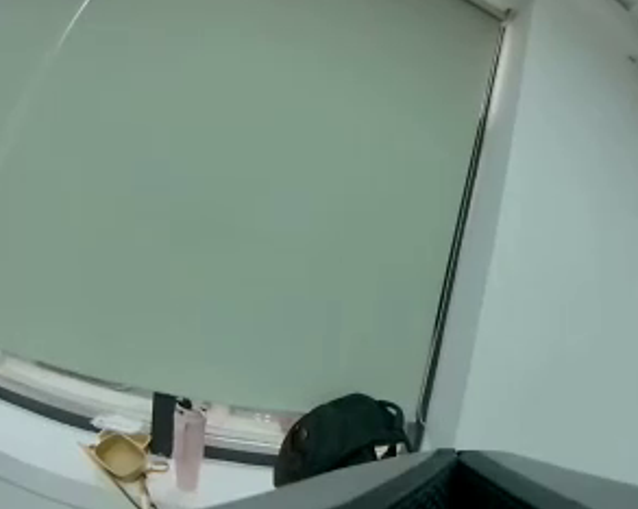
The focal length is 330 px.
(1) Please report the distance between the lens and pixel x=628, y=294. (Unit: centimeters) Digits only.
Solution: 97.5
(2) Determine whether pixel x=536, y=129 is positioned at a distance of less than 60 cm from the camera. Reply YES or NO.
Solution: NO
(3) What is the distance between the camera and pixel x=562, y=264? (Unit: centimeters) Digits only.
Solution: 96.3
(4) Estimate depth: pixel x=329, y=240. (Unit: centimeters) Digits only.
Solution: 112.4
(5) What's the range from the camera to pixel x=501, y=168? (Unit: centimeters) Digits only.
Solution: 102.2
(6) Estimate how far from the lens pixel x=504, y=296 is. (Unit: centimeters) Digits only.
Solution: 93.0
(7) What is the depth value of pixel x=626, y=438? (Unit: centimeters) Digits only.
Solution: 89.3
(8) how far away is pixel x=501, y=168 from pixel x=626, y=438
(Unit: centimeters) Digits only.
Solution: 136.9
